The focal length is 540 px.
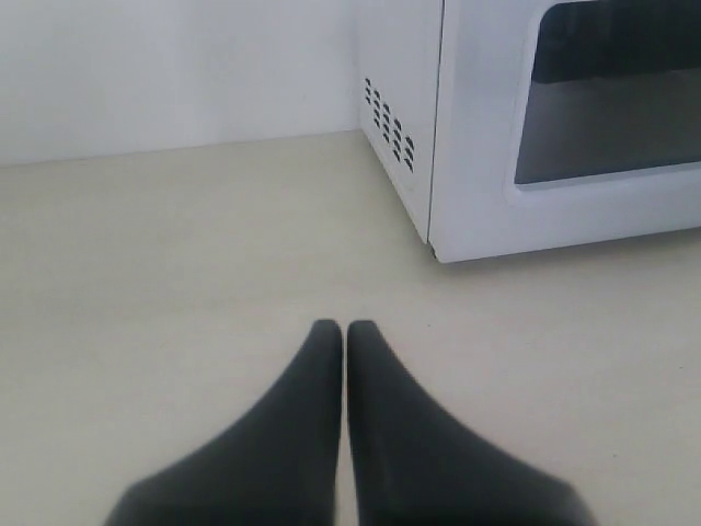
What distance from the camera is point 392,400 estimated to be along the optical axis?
80 mm

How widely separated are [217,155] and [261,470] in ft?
2.07

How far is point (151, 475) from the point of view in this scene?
0.30 metres

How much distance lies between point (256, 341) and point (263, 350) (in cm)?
1.1

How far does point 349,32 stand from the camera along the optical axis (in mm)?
616

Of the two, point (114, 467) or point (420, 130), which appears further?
point (420, 130)

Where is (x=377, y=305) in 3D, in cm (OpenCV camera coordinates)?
(2.2, 5.1, 41.4)

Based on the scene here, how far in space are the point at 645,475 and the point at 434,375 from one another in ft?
0.41

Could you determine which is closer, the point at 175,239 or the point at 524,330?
the point at 524,330

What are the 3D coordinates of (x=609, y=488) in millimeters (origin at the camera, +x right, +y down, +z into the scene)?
(137, 131, 285)

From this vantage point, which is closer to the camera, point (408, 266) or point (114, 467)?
point (114, 467)

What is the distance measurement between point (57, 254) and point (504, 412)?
0.41 meters

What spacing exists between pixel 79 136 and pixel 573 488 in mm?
607

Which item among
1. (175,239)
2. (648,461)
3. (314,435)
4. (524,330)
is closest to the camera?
(314,435)

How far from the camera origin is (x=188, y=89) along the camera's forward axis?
623 millimetres

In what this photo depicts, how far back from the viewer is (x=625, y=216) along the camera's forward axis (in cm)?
44.3

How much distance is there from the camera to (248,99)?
0.64 meters

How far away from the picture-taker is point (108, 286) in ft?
1.48

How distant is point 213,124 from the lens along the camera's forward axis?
0.65 m

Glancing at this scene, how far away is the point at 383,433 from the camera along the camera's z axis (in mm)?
70

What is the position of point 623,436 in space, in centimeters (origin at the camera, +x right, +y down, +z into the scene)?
(15.7, 11.3, 31.0)

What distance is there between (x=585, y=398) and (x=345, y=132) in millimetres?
455

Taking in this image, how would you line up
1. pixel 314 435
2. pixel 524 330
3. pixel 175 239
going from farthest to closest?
1. pixel 175 239
2. pixel 524 330
3. pixel 314 435
